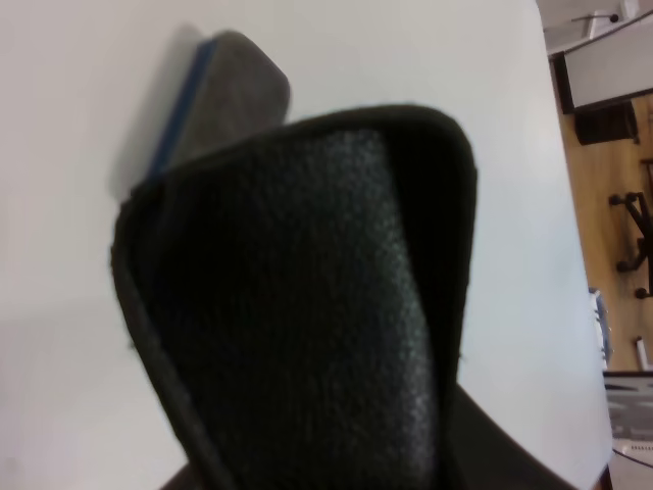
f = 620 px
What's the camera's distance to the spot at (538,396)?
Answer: about 63.7 centimetres
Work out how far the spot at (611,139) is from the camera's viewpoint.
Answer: about 324.1 centimetres
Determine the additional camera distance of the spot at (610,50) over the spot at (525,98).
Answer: about 214.4 centimetres
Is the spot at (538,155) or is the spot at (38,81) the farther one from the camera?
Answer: the spot at (538,155)
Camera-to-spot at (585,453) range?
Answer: about 72.9 centimetres
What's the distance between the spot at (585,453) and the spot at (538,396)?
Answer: about 15.3 centimetres
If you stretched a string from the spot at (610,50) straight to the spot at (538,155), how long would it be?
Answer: about 249.5 centimetres
